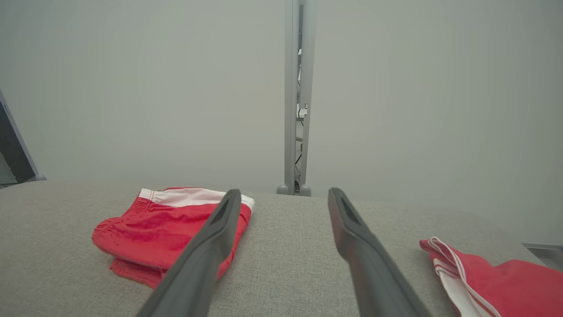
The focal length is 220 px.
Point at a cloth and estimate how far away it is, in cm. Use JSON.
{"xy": [145, 237], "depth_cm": 24.4}
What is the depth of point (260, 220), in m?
0.332
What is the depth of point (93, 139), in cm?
71.3
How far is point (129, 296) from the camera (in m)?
0.210
